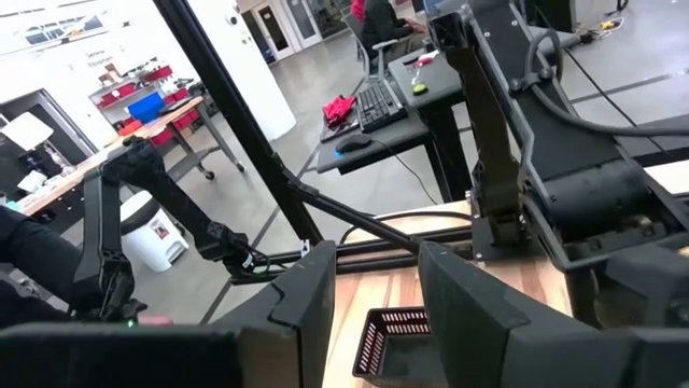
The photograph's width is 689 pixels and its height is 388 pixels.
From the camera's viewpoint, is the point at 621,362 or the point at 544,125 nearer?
the point at 621,362

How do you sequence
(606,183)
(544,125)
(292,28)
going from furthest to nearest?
(292,28) → (544,125) → (606,183)

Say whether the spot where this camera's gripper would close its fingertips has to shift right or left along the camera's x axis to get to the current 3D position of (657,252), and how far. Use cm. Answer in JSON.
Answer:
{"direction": "right", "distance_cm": 16.7}

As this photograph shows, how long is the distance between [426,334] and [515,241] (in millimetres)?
216

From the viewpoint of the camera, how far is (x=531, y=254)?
1.911 ft

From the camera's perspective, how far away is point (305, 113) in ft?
16.499

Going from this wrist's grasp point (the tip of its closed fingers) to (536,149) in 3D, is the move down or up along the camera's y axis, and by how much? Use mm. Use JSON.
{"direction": "up", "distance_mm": 53}

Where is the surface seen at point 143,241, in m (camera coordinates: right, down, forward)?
(-1.614, 0.373, 2.798)

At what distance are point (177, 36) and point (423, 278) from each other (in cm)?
56.1

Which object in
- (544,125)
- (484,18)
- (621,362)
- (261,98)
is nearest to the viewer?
(621,362)

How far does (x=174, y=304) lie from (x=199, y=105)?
2.223 m

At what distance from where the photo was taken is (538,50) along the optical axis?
0.291 metres

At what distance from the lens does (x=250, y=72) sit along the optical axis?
418.7cm

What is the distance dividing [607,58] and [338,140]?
293.7 centimetres

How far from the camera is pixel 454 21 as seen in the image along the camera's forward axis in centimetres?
35.6

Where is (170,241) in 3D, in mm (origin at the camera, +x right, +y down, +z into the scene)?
(-1473, 393, 2954)

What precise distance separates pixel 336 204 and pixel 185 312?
2.136 metres

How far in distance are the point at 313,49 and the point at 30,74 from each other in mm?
3790

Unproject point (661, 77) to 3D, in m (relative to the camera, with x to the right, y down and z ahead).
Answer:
(2.169, -0.810, 2.376)

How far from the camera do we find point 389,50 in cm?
338.3

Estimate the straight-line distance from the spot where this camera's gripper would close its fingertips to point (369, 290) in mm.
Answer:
586

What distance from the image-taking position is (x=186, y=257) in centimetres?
299.2

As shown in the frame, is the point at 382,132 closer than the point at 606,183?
No

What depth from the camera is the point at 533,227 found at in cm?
26.7

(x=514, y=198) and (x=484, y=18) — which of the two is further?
(x=514, y=198)

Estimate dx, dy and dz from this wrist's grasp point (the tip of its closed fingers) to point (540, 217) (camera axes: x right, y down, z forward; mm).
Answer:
(131, -3, 142)

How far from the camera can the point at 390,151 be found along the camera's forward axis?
1.037 m
